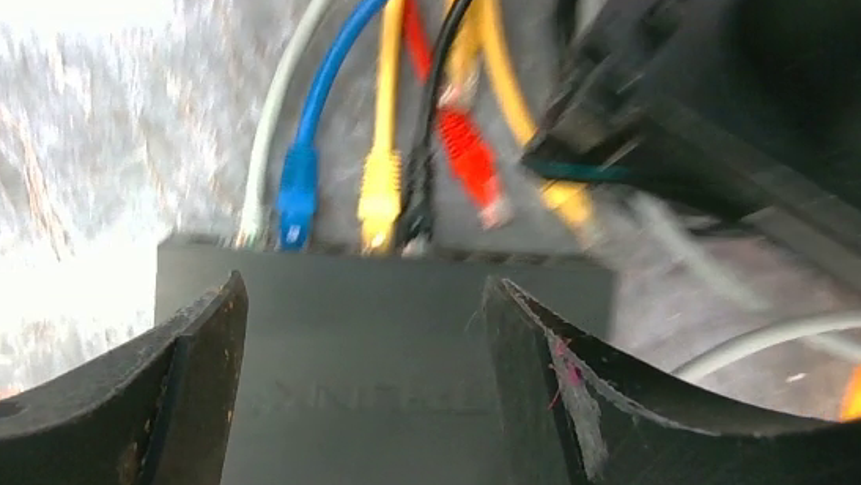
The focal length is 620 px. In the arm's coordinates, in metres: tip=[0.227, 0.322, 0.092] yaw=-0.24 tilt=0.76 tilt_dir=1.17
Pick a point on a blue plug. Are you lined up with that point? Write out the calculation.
Blue plug: at (299, 181)
Spot straight below the gripper: (342, 254)
Error right in the picture ≈ -0.013 m
Error up in the picture ≈ 0.025 m
Picture right, in the arm's axes = (cos(yaw), sin(yaw)) = (cos(-0.24), sin(-0.24)) = (0.971, -0.238)
Picture up, in the arm's axes = (-sin(yaw), cos(yaw)) = (0.238, 0.971)
Move = error right × picture right + error up × picture up = -0.013 × (0.971, -0.238) + 0.025 × (0.238, 0.971) = (-0.007, 0.027) m
Goal = tip + move = (0.227, 0.322) + (-0.007, 0.027) = (0.220, 0.349) m
Distance to move = √((-0.007)² + 0.027²) = 0.028 m
Lined up (within 0.02 m)? 0.028 ≥ 0.02, so no
